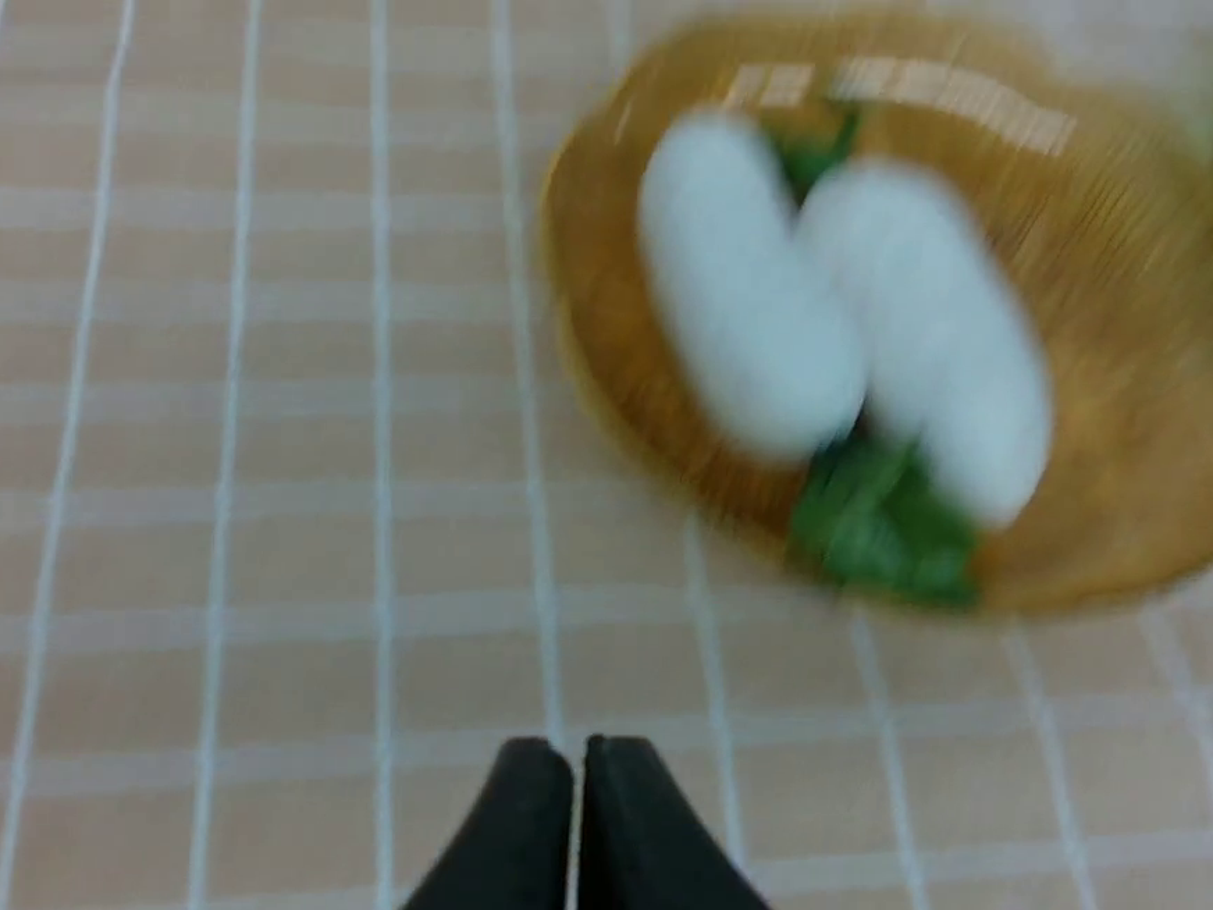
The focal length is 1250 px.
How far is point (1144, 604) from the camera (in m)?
0.379
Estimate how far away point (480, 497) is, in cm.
37.4
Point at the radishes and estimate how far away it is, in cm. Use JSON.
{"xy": [743, 294], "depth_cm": 32.2}
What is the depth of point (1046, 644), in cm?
37.0
